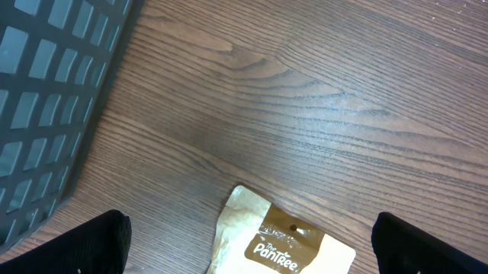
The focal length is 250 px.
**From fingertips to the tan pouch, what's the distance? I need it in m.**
0.193

